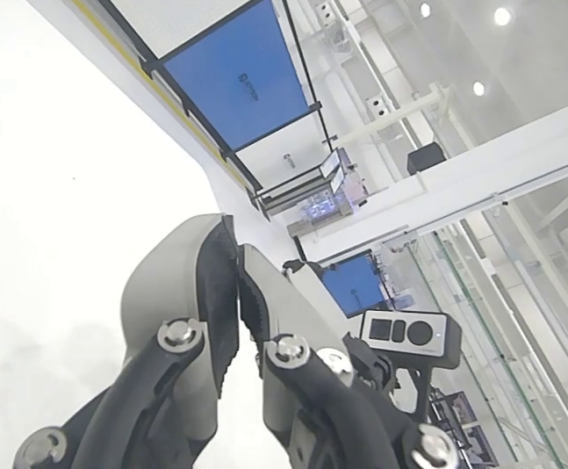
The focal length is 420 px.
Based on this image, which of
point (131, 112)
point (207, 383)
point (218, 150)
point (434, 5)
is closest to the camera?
point (207, 383)

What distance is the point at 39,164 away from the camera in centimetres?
31.9

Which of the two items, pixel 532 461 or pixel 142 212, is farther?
pixel 532 461

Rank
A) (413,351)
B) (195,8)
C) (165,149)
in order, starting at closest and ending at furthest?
(413,351) → (165,149) → (195,8)

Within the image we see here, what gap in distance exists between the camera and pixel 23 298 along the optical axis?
0.819 ft

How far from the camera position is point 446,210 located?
297.7 centimetres

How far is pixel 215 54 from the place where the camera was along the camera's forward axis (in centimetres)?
261.9

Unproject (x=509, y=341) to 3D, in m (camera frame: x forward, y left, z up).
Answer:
(4.844, -2.499, -1.190)

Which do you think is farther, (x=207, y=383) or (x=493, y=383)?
(x=493, y=383)

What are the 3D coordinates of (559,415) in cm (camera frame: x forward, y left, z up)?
(461.6, -291.9, -192.7)

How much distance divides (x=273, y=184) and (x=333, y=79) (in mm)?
1503

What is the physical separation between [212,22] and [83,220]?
239.8 centimetres

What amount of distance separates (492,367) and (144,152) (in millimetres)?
5295

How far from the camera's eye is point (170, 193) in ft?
1.902

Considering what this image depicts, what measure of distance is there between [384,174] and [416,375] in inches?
178.25

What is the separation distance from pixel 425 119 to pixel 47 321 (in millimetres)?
4873

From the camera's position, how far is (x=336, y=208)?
146.40 inches

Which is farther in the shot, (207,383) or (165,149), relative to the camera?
(165,149)

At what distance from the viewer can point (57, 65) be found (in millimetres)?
405

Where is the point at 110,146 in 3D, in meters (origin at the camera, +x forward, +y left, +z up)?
(0.452, 0.202, 0.103)

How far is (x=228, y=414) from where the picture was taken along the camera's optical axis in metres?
0.472

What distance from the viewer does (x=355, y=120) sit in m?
4.685

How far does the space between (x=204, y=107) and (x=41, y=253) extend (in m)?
2.879
